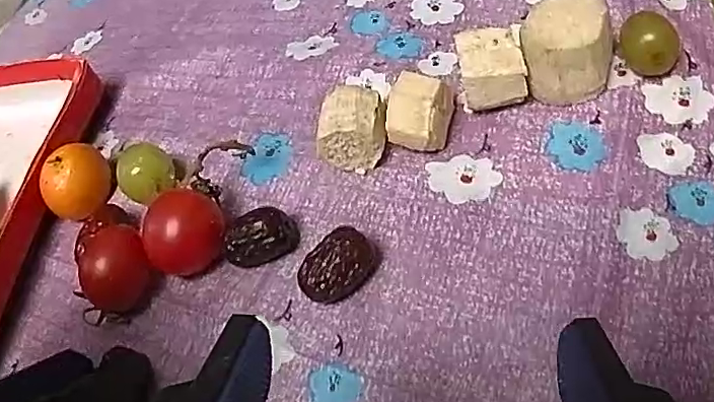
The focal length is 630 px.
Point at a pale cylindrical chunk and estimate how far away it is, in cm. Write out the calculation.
Position in the image: (566, 39)
Edges: (523, 54), (612, 36)
Apparent size = √((612 − 523)² + (54 − 36)²) = 91 px
Real size ≈ 3.3 cm
Distance = focal length × real size / apparent size = 630 × 3.3 / 91 = 22.8 cm
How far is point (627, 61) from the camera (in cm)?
22.5
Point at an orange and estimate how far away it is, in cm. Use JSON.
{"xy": [76, 177], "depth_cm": 25.1}
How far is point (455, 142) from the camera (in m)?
0.234
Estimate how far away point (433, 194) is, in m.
0.221
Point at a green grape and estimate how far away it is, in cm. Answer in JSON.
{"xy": [650, 44], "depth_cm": 21.6}
